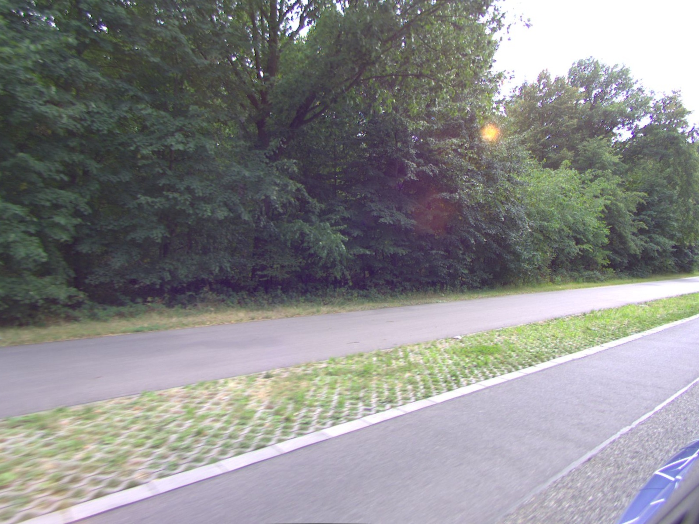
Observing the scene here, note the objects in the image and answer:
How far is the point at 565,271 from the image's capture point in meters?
25.7

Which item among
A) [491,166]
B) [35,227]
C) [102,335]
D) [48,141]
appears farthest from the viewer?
[491,166]

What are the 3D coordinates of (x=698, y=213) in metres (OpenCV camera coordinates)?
(29.66, -4.02, 39.07)

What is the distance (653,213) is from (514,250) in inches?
880

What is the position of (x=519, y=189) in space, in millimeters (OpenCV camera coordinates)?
(7585, -3125, 19989)

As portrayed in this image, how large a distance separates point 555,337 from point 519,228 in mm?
13114

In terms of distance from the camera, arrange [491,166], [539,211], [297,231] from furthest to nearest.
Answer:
[539,211] → [491,166] → [297,231]

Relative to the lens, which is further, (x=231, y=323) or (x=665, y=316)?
(x=665, y=316)

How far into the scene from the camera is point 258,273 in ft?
41.3

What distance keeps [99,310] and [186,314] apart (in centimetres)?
183

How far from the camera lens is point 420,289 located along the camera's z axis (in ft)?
55.0

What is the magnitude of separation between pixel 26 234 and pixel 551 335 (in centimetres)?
1024

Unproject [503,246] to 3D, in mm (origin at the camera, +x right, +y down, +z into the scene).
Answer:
(6882, -696, 20039)

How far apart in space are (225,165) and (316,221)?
3.32m

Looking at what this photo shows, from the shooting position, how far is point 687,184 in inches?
1555

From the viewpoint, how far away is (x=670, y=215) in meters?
35.2

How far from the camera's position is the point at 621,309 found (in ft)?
42.5

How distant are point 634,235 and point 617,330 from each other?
27.6m

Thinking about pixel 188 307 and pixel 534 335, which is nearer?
pixel 534 335

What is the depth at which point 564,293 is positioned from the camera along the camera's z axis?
57.4 feet

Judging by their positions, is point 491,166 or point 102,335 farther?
point 491,166

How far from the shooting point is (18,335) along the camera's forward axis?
7.07m

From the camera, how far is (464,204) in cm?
1608
